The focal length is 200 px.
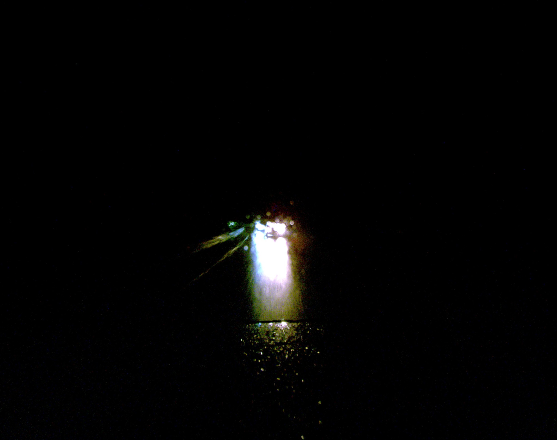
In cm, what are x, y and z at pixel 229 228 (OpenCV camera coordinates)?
(-693, 87, 2684)

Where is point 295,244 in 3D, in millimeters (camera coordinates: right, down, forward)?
(1085, 1491, 13221)

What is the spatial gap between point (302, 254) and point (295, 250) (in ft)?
3.79

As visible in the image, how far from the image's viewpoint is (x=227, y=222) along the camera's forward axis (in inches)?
1073

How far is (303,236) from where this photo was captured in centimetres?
1814

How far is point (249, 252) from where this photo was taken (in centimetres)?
1028

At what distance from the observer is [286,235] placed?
20.9m

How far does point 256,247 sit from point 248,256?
3.06 metres

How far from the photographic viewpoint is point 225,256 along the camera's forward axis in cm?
929

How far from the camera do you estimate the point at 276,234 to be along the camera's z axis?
750 inches

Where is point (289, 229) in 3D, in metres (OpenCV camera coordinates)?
(1.46, 1.14, 29.67)

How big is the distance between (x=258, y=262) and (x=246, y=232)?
1831cm

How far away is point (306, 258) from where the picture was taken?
27.4 feet

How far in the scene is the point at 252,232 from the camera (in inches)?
1060

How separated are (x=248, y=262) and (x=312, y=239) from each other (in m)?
9.19

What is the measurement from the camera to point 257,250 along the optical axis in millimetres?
10973
